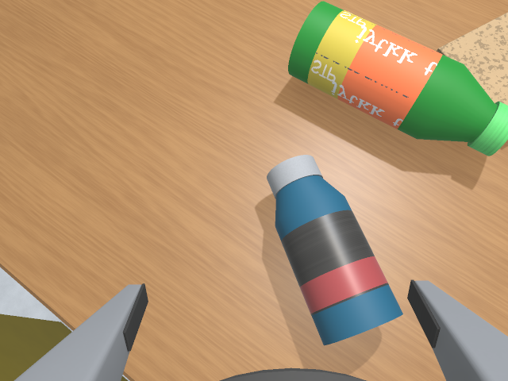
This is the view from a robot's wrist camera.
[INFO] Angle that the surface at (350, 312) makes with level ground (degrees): 20
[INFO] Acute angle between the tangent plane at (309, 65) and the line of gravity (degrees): 17
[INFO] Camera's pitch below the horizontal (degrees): 68
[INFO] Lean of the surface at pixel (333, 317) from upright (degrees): 47
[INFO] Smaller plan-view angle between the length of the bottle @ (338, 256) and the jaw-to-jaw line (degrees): 70
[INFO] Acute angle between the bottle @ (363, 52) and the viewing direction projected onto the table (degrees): 56
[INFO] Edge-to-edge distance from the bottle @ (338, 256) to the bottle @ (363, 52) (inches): 2.0
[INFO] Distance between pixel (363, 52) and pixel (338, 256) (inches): 4.8
